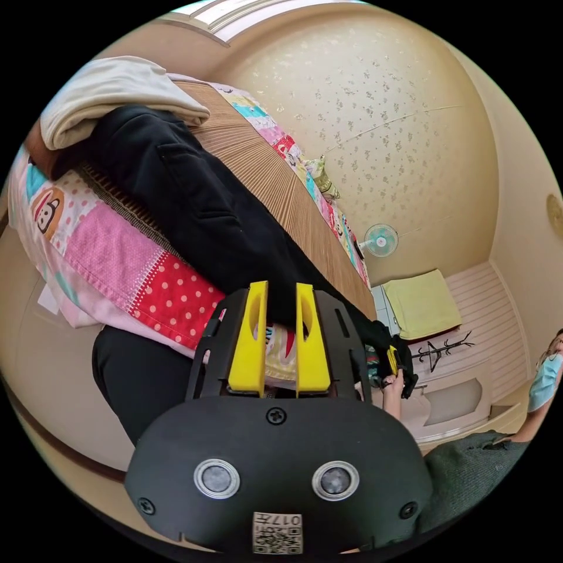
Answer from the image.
### Find the distance between the point at <213, 236> and the camera. Report lengths in centimetres. Answer in JSON.
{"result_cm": 24.3}

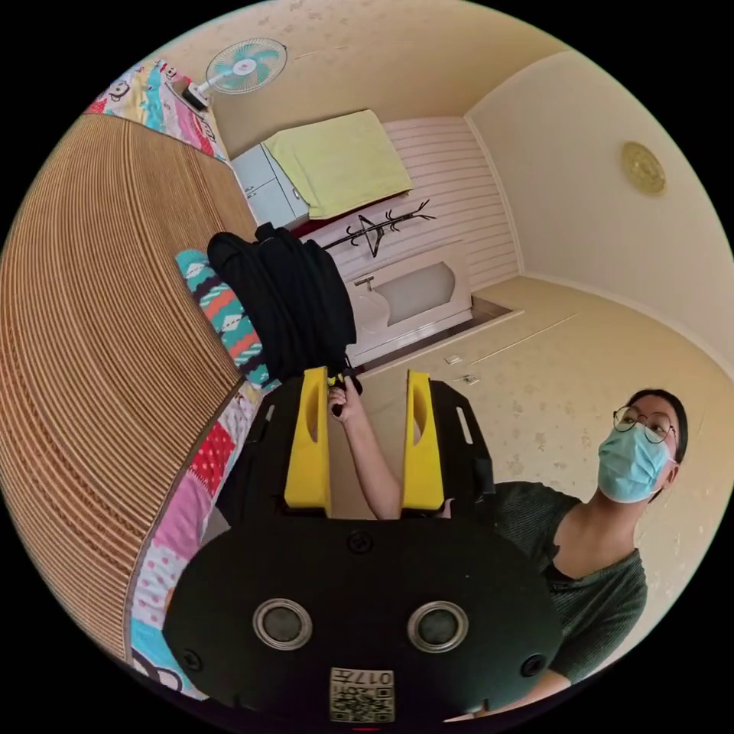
### Find the distance between the point at <411, 207> and the camera. Report lengths in centimetres. Answer in JSON.
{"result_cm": 233.5}

